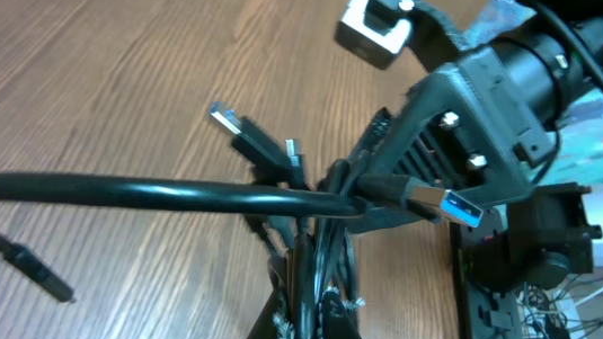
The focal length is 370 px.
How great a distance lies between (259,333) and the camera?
70 mm

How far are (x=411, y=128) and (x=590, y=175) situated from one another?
128.7cm

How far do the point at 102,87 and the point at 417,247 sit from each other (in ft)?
1.469

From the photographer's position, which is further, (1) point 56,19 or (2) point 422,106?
(1) point 56,19

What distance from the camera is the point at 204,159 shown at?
17.68 inches

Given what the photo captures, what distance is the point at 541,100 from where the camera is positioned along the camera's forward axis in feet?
0.623

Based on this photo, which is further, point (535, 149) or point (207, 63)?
point (207, 63)

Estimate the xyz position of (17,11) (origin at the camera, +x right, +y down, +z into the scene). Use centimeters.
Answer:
(-37.1, -20.6, 49.2)

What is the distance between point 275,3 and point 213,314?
545mm

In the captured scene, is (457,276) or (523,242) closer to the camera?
(523,242)

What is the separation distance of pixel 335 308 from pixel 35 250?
0.369m

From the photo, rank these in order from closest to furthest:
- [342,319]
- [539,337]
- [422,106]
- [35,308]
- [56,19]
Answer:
[342,319] → [422,106] → [35,308] → [56,19] → [539,337]

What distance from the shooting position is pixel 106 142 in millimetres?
424

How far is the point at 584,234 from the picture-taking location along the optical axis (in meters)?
0.308

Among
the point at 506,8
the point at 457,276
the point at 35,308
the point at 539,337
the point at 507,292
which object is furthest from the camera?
the point at 539,337

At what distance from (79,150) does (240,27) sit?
32.2cm

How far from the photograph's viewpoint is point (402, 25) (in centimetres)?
20.4

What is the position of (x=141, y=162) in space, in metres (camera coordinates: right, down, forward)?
(-0.183, -0.007, 0.424)

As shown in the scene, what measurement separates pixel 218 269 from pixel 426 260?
259 mm

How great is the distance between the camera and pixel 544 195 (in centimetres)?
35.0

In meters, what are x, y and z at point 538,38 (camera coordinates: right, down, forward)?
(0.127, -0.070, 0.193)

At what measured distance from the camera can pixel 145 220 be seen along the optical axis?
0.389m

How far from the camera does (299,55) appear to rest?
61.0 centimetres
